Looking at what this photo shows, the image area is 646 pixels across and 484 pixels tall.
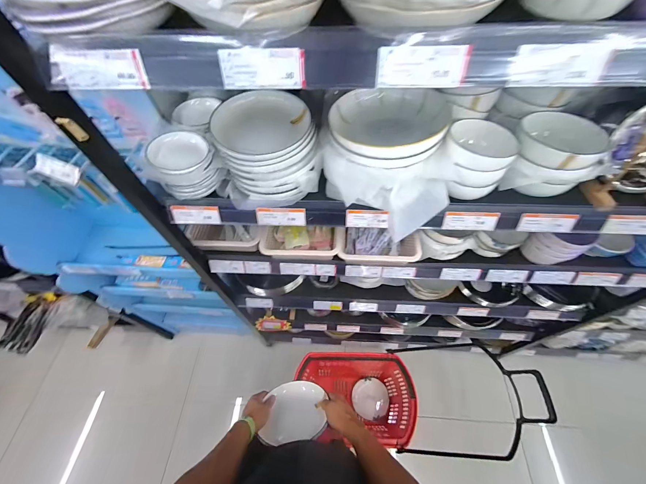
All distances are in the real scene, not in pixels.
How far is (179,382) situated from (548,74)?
6.138ft

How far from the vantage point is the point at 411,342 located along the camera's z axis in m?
1.388

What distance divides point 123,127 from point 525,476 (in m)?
1.870

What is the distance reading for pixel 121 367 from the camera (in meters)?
1.441

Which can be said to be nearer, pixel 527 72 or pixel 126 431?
pixel 527 72

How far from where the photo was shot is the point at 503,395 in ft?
3.879

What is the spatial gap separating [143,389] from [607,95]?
2067mm

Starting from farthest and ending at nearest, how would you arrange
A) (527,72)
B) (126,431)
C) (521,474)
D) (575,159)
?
(126,431)
(521,474)
(575,159)
(527,72)

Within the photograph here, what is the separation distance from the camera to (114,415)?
142.8 centimetres

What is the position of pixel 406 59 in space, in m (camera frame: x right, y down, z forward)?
(0.089, -0.196, 0.297)

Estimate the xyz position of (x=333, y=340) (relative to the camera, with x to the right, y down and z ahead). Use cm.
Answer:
(5.4, 48.6, 136.8)

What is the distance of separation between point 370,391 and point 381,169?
1237 millimetres

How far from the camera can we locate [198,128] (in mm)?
552

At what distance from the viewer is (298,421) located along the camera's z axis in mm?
647

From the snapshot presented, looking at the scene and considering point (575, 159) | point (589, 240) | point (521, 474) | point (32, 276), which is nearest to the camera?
point (575, 159)

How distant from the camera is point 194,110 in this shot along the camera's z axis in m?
0.582

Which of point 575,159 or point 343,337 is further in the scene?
point 343,337

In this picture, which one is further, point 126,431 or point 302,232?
point 126,431

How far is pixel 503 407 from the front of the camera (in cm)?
117.7

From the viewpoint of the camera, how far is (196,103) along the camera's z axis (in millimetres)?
584

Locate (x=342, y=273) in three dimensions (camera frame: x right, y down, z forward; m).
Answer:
(0.052, 0.083, 0.729)

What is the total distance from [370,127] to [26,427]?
214.9 centimetres

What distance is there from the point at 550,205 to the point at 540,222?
0.060 metres
